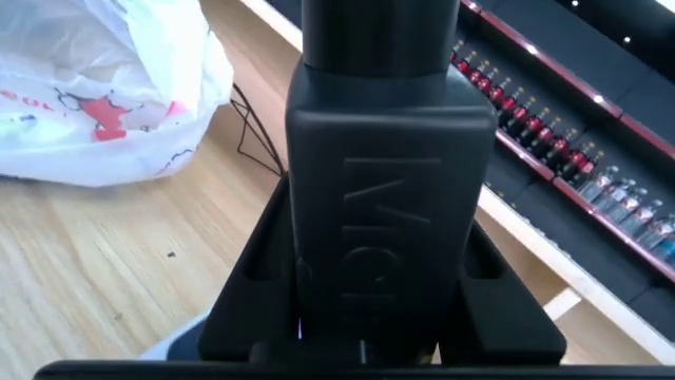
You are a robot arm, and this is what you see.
Input: Compared with the surface at (143, 35), is the surface at (184, 230) farther from the camera?
Output: no
Input: Distance of the surface at (219, 189) from the lens? Round it.
Output: roughly 38 cm
Input: Say whether the surface at (402, 154) is located less than 10 cm from the camera that shot this.
Output: yes
Input: distance camera the surface at (545, 226)
Round it.
Output: roughly 164 cm
Input: Now determine: the surface at (33, 26) or the surface at (578, 192), which is farther from the camera?
Output: the surface at (578, 192)
